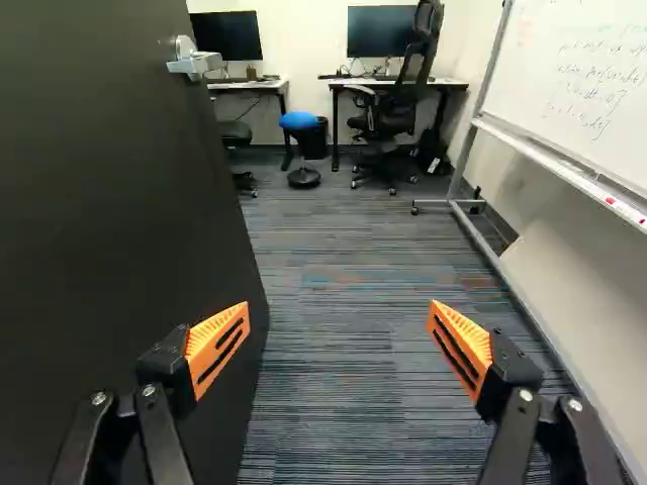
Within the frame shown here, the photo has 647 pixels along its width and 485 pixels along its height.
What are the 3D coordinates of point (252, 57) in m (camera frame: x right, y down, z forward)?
(-0.756, -1.860, 2.255)

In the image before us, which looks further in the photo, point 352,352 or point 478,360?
point 352,352

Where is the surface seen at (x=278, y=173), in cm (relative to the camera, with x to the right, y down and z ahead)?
(-56.9, -84.9, 255.2)

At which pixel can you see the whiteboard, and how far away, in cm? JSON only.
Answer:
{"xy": [581, 76], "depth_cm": 80.1}

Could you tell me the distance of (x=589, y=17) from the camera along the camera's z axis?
0.75 meters

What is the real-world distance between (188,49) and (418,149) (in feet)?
8.82

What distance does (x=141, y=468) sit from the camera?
320 millimetres

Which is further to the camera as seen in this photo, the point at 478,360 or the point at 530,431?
the point at 478,360

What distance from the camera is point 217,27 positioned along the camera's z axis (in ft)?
6.89

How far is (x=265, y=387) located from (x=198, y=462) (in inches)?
17.85

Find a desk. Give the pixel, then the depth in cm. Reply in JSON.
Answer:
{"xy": [400, 82], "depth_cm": 164.9}

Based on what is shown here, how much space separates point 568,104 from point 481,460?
1.28 m

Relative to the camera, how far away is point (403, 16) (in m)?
1.94

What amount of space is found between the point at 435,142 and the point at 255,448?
2.75m

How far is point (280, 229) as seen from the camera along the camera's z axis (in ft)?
5.73

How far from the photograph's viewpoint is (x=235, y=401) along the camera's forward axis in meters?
0.71

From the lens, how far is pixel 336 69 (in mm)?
2426

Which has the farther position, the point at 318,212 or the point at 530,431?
the point at 318,212

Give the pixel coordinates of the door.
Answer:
(110, 221)

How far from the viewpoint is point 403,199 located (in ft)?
6.79
